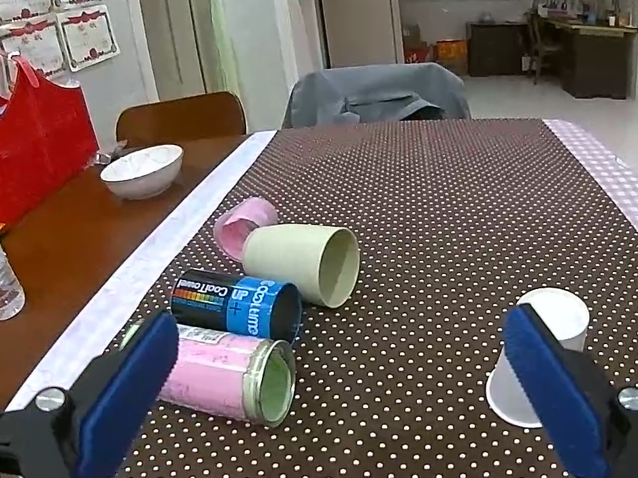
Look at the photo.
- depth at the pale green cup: 0.369 m
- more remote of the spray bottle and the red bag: The red bag
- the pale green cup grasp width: 0.063 m
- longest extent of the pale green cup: 0.121 m
